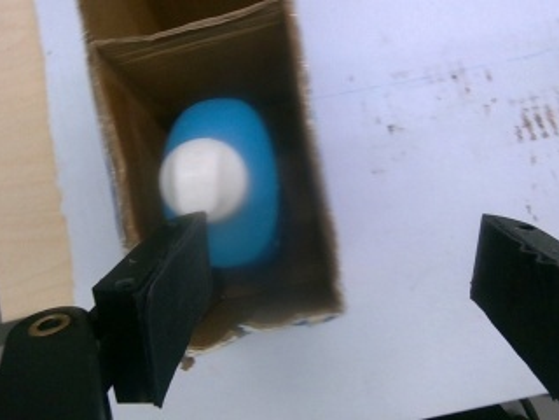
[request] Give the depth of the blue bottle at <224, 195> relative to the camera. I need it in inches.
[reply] 5.7 in
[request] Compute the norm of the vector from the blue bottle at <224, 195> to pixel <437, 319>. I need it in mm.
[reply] 264 mm
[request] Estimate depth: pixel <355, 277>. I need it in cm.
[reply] 33.3 cm
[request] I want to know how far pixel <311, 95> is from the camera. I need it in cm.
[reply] 34.4 cm
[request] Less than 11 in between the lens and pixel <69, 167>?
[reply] no
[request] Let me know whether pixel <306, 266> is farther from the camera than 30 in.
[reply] no
